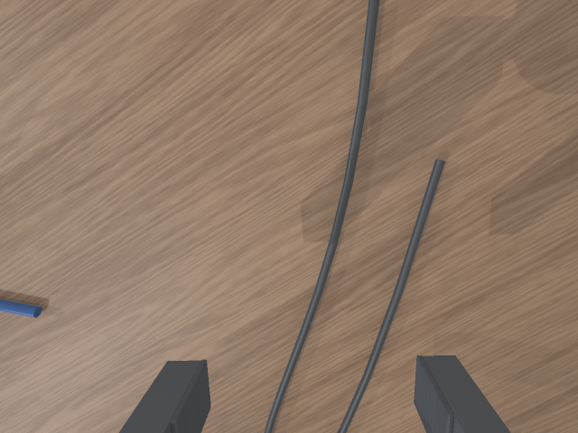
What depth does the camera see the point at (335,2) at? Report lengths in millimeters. 126 millimeters
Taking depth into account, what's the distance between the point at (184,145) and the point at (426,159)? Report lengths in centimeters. 11.2 centimeters
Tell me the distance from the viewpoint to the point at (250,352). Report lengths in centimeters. 17.2 centimeters
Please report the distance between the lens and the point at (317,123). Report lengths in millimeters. 139 millimeters
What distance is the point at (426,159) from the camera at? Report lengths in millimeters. 140 millimeters
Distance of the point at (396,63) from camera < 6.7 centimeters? no
